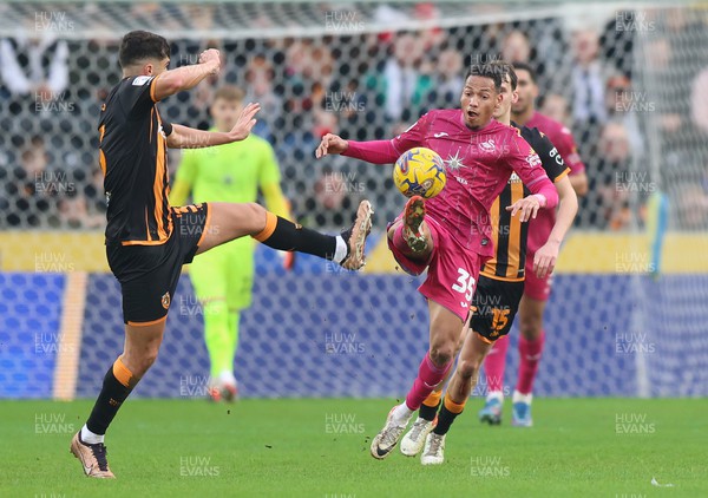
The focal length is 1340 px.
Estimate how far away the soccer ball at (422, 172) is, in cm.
724.2
